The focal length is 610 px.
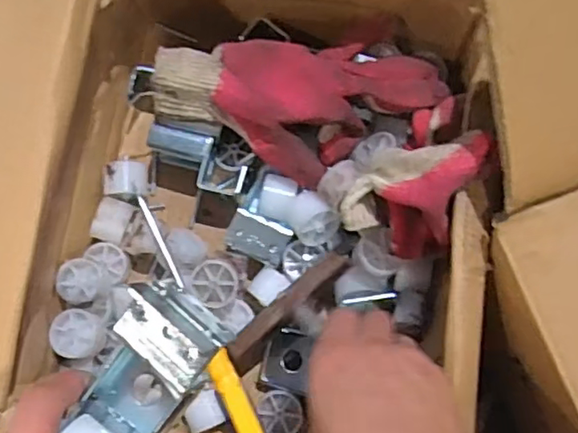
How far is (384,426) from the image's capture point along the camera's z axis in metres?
0.30

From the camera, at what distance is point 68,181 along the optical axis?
0.43 m

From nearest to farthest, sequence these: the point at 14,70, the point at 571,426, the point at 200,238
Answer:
1. the point at 571,426
2. the point at 14,70
3. the point at 200,238

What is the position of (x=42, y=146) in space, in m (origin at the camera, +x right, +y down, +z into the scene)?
(-0.153, -0.044, 0.373)

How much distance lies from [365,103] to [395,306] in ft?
0.51

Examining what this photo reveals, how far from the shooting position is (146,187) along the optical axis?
1.614 ft

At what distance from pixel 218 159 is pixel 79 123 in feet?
0.37

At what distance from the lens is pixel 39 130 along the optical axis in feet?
1.22

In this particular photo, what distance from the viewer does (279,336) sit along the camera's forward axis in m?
0.47

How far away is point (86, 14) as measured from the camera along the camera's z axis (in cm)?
39.7

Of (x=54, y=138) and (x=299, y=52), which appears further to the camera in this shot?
(x=299, y=52)

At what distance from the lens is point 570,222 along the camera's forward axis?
0.36m

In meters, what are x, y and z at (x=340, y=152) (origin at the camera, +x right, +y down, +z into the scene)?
(0.038, -0.048, 0.462)

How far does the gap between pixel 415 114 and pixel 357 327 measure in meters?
0.17

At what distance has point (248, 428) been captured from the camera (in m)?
0.42

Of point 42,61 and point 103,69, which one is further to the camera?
point 103,69

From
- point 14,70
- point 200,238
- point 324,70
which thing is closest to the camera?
point 14,70

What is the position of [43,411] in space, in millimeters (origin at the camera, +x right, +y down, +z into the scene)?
(-109, 87, 266)

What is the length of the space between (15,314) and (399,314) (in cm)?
26.6

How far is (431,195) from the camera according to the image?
373 mm

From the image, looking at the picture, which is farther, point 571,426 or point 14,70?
point 14,70

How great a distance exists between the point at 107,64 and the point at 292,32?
150 mm

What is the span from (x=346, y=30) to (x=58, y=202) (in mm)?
258
